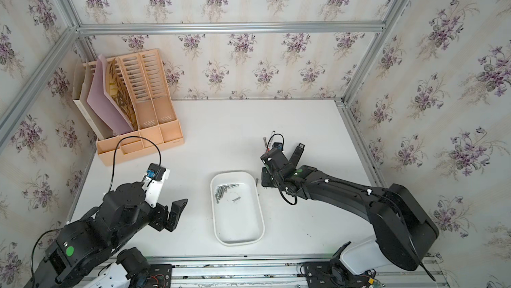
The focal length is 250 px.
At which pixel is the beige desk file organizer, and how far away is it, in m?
(139, 81), 1.112 m
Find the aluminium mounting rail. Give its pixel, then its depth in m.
(215, 277), 0.758 m
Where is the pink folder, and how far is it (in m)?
(96, 96), 0.839 m
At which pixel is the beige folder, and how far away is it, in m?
(83, 73), 0.886 m
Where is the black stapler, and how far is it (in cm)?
(296, 156), 99.7 cm
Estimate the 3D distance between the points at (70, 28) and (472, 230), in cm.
143.7
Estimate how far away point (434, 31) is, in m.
0.80
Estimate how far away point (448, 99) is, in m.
0.76
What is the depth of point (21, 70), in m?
0.72
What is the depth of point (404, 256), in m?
0.44
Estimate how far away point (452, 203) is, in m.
0.74
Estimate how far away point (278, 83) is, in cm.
120.5
